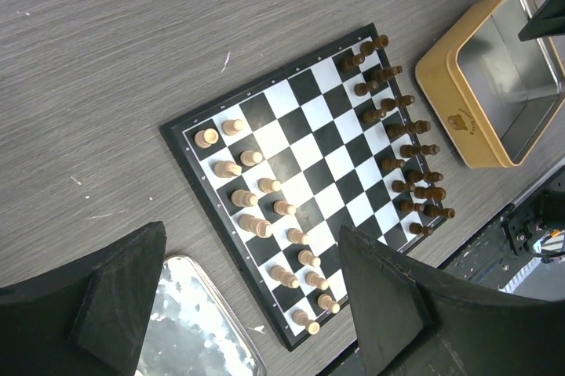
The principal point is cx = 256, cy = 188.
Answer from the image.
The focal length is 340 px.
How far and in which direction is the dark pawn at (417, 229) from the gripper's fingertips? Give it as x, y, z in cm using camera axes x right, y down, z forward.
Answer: (20.9, 3.4, 28.3)
